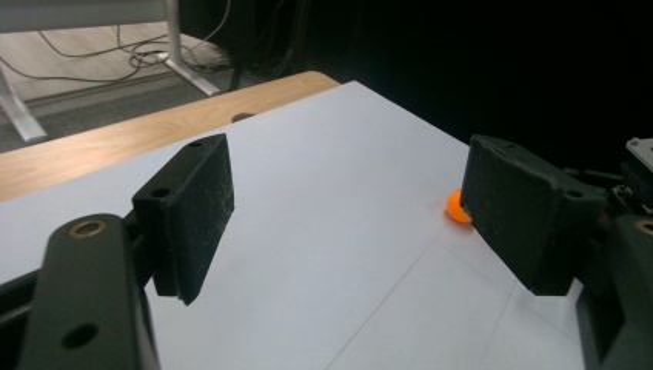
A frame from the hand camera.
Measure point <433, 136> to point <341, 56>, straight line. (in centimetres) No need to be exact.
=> Somewhere around 111 centimetres.
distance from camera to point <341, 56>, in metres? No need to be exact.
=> That's 1.54 metres.
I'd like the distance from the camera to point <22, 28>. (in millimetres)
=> About 1380 millimetres from the camera.
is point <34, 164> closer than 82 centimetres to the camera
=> yes
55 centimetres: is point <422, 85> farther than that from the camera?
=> yes
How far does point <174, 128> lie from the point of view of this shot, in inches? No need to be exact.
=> It's about 18 inches away.
